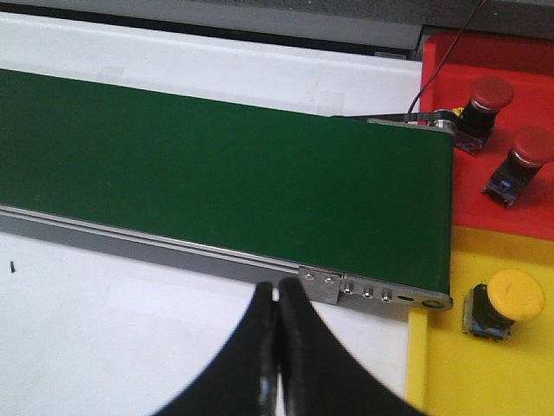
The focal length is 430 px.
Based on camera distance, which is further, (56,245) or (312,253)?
(56,245)

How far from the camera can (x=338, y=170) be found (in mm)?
364

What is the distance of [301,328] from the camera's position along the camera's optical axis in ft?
0.282

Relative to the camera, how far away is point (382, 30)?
50.5 centimetres

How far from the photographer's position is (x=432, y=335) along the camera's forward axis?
357mm

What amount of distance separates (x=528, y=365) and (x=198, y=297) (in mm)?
277

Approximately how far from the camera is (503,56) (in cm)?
48.9

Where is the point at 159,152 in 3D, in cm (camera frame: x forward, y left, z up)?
(38.3, 10.3, 4.1)

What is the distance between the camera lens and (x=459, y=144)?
445 millimetres

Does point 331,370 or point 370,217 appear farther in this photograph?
point 370,217

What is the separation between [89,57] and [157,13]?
10.4cm

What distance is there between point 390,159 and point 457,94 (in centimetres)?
18.5

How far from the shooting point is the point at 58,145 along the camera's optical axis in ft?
1.288

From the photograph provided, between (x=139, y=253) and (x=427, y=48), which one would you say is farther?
(x=427, y=48)

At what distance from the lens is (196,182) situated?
36.5 centimetres

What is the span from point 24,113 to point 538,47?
53.9 centimetres

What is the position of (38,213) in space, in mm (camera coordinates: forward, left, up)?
(358, 196, -13)

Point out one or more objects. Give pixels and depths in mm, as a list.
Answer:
- red tray [519, 52]: 480 mm
- yellow tray [468, 373]: 340 mm
- conveyor belt [215, 173]: 368 mm
